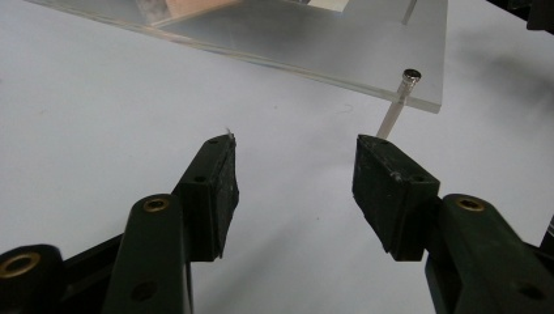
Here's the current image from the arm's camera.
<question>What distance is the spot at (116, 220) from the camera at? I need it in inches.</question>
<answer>5.2 inches</answer>
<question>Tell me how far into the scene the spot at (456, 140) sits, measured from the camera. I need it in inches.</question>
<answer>8.5 inches</answer>
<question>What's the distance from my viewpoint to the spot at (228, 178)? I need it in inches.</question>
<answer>3.7 inches</answer>
